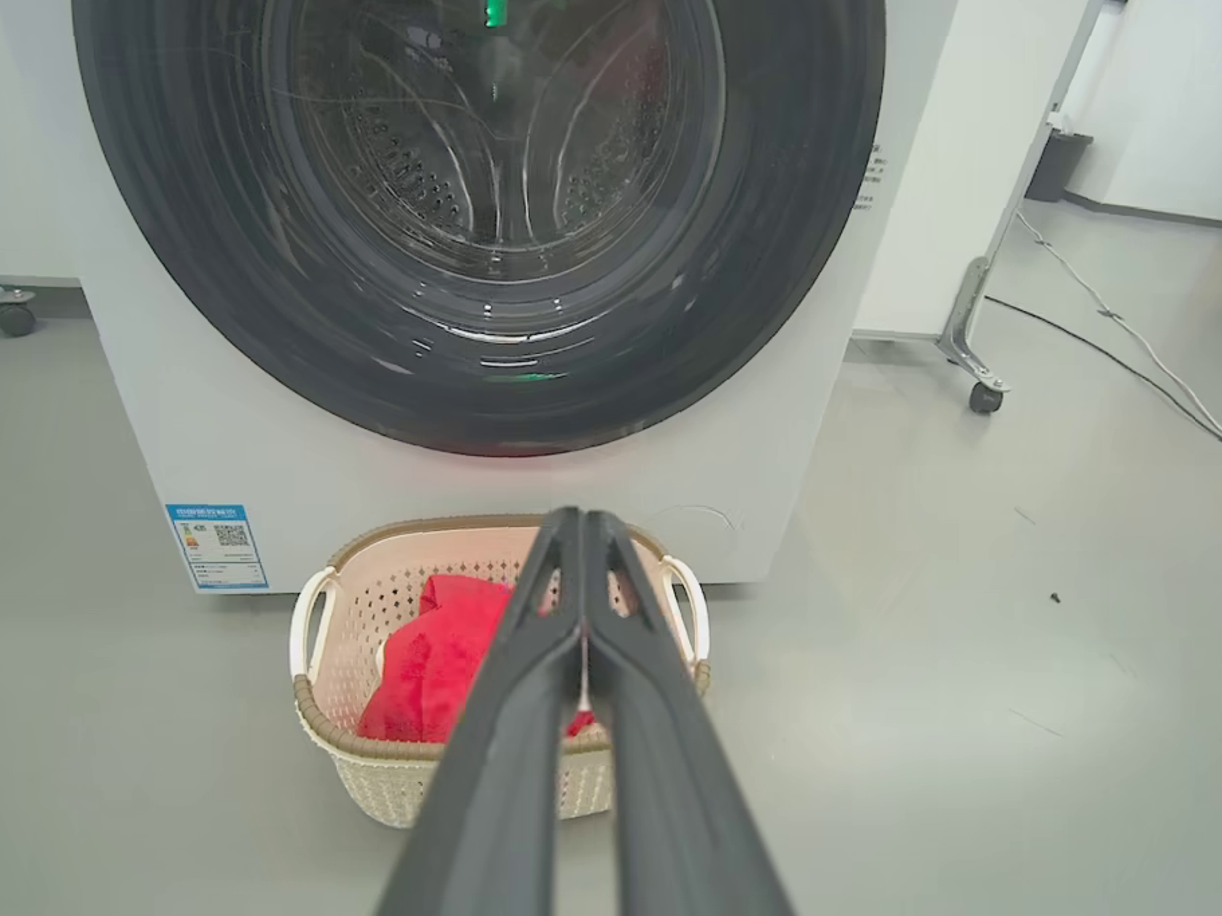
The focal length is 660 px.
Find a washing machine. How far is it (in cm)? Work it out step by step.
Location: (471, 187)
Endpoints: (75, 270), (869, 270)
Span in pixels = 869 − 75 = 794 px
Physical span ≈ 54.7 cm
Distance = focal length × physical span / span in pixels = 660 × 54.7 / 794 = 45.5 cm
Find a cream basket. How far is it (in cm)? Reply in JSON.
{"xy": [376, 576], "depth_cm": 52.5}
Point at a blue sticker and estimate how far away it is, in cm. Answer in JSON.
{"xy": [215, 535], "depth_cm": 55.8}
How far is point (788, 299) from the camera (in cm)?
44.4
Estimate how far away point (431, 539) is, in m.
0.54
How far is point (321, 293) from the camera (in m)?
0.43
